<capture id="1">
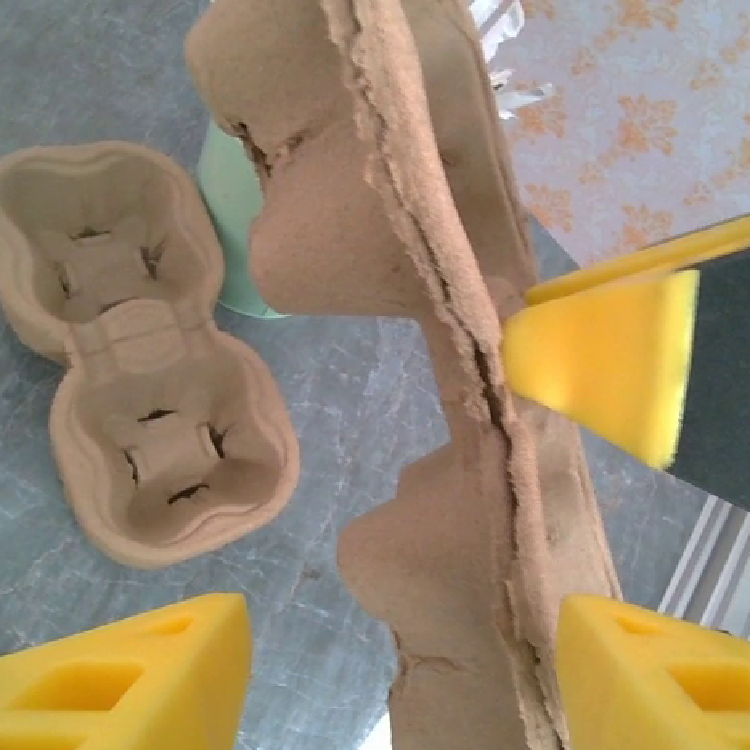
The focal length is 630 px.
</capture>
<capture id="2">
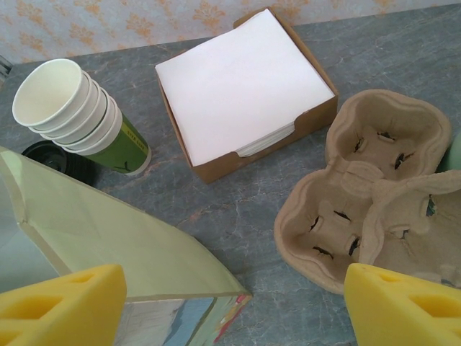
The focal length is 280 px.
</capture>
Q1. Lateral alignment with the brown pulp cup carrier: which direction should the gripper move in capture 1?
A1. left

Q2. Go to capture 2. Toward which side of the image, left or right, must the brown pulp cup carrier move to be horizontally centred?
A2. left

